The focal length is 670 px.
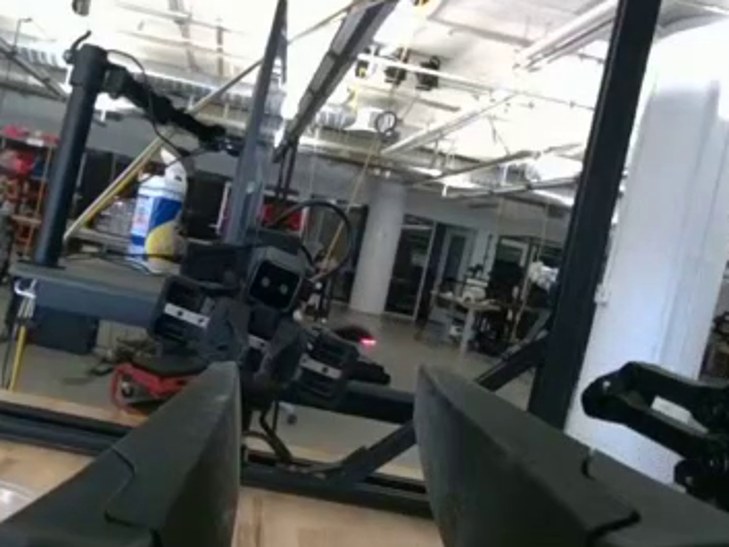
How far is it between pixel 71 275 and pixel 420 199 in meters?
4.242

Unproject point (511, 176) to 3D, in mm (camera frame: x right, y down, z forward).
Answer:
(1092, -741, 5321)

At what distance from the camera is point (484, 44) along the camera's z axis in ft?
15.627

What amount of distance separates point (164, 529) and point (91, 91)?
4.092ft

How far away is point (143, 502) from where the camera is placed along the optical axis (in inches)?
2.38

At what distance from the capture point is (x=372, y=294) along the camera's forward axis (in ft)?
17.021

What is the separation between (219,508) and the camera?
3.17 inches

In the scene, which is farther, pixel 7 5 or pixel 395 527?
pixel 7 5

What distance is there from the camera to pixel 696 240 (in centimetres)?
370.3

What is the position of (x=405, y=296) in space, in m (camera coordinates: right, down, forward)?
(0.293, 0.175, 5.234)

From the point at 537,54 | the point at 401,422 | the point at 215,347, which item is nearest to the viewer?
the point at 215,347

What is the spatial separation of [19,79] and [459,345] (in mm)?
3809

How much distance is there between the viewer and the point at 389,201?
5134mm

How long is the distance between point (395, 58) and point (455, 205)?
1208mm

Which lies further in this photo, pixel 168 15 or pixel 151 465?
pixel 168 15

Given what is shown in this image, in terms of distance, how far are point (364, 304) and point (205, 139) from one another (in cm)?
382.5

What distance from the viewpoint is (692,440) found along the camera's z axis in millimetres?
961

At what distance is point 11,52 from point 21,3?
0.373 metres

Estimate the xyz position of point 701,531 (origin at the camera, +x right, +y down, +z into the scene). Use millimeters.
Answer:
(29, 22, 62)

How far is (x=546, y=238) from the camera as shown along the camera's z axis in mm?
5351

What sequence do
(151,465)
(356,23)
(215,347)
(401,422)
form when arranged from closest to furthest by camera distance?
(151,465) < (215,347) < (401,422) < (356,23)

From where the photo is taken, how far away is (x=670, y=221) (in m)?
3.712

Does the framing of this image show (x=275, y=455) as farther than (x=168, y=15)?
No
